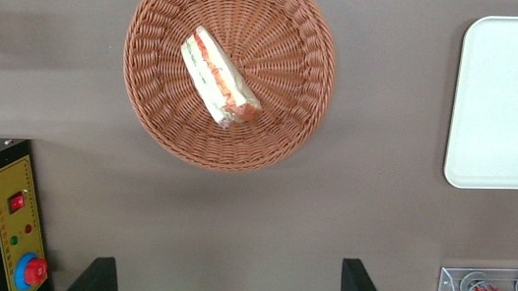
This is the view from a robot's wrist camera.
> Which of the sandwich near x=218, y=80 or the red button near x=18, y=203 leaves more empty space between itself and the bottom of the image?
the sandwich
> If the sandwich near x=218, y=80 and the red button near x=18, y=203 traded places in a tray, with the red button near x=18, y=203 moving to where the sandwich near x=218, y=80 is, which way in the image would the red button near x=18, y=203 move, left or right?
right
> Would the basket near x=155, y=111 overhang the gripper more than the sandwich near x=218, y=80 does?
yes
> In an unmirrored copy of the camera image, which side of the red button near x=18, y=203 would the sandwich near x=218, y=80 appear on: left or right?
right
> Is the statement that the basket near x=155, y=111 outsizes the sandwich near x=218, y=80 in real life untrue?
no
